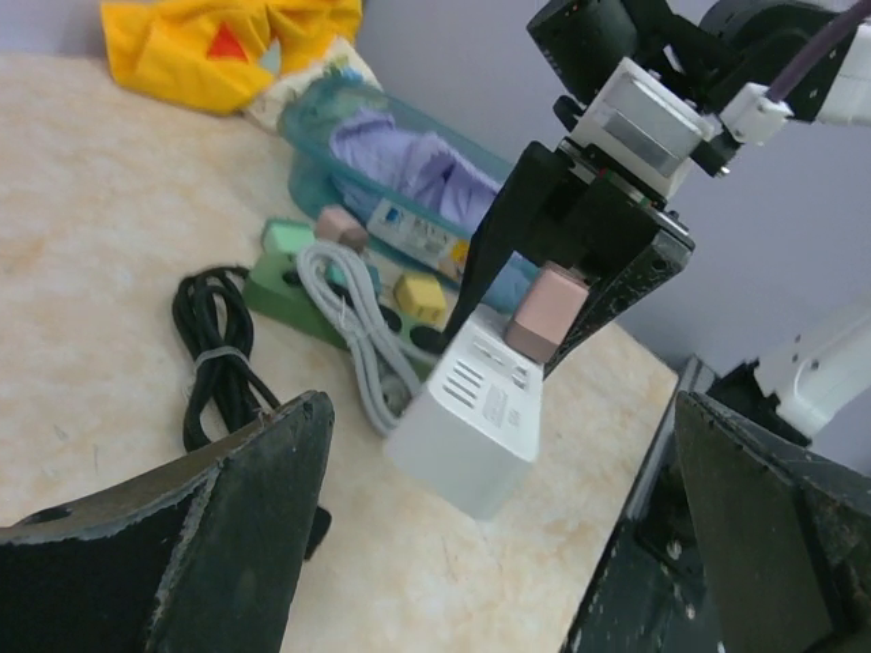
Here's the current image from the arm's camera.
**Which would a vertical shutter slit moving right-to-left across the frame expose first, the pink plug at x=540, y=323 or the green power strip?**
The pink plug.

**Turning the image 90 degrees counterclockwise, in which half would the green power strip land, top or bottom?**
Bottom.

